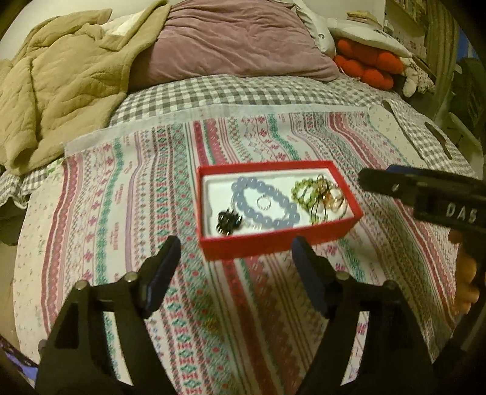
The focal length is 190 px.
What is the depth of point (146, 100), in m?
0.368
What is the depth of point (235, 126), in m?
0.342
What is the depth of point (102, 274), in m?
0.169
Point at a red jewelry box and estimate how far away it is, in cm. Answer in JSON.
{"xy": [275, 240], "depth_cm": 17.3}
